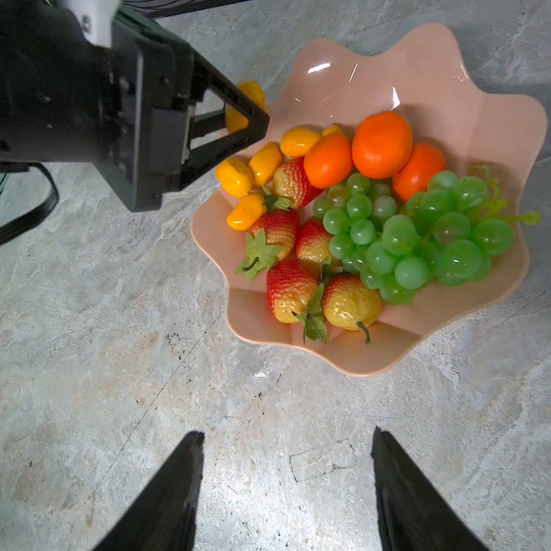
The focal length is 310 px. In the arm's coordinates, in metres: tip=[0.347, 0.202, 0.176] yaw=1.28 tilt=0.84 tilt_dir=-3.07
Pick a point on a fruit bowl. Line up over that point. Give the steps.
Fruit bowl: pixel (488, 129)
Where the gripper would land: (360, 405)
Offset right in the image ≈ 0.105 m
Offset up in the image ≈ 0.173 m
Image right, in the arm's axes = (cos(yaw), sin(yaw)) = (cos(1.28), sin(1.28)) = (0.287, 0.958)
Image up, in the arm's axes = (-sin(yaw), cos(yaw)) = (-0.958, 0.287)
Move = offset right × image right + offset up × image up = 0.105 × (0.287, 0.958) + 0.173 × (-0.958, 0.287) = (-0.136, 0.150) m
New position = tip + move = (0.347, 0.202) + (-0.136, 0.150) = (0.211, 0.352) m
Distance to move = √((-0.136)² + 0.150²) = 0.202 m
Lined up to begin with (within 0.02 m)? 0.202 ≥ 0.02, so no
